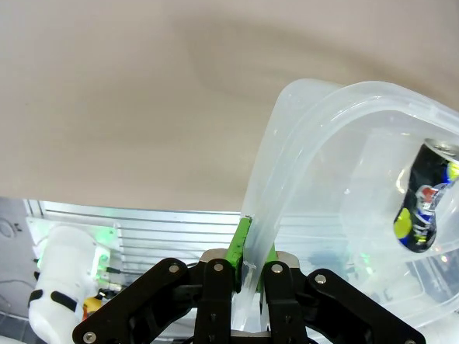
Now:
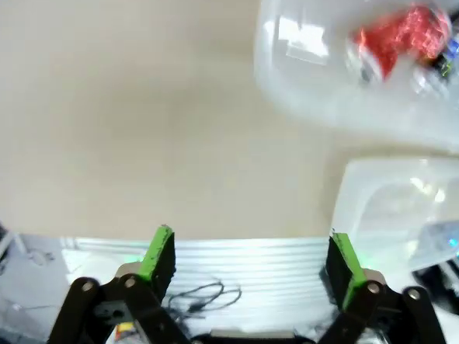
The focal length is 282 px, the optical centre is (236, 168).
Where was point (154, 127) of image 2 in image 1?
[150, 59]
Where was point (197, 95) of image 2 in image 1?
[210, 23]
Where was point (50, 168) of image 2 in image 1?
[14, 110]
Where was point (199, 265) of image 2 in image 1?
[179, 242]
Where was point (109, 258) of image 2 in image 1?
[76, 228]
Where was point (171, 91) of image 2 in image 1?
[178, 14]
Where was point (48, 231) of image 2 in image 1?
[8, 191]
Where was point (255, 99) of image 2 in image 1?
[280, 37]
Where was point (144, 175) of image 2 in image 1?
[129, 122]
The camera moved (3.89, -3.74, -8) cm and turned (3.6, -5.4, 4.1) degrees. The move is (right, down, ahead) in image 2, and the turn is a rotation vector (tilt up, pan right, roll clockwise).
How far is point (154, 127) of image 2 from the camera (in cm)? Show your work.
In image 1: (150, 59)
Lens distortion: too large to triangulate
Estimated depth ≈ 37.2 cm
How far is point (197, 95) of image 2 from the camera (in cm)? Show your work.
In image 1: (210, 23)
Lens distortion: too large to triangulate
Estimated depth ≈ 35.8 cm
